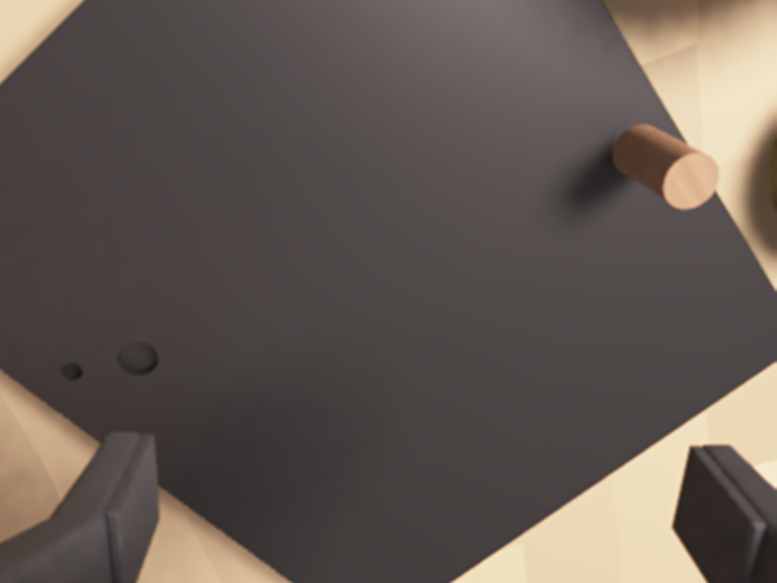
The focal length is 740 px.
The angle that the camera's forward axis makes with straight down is 29 degrees.
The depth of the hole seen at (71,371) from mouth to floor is 4 mm.
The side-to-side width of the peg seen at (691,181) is 14 mm.
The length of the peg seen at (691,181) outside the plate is 27 mm.
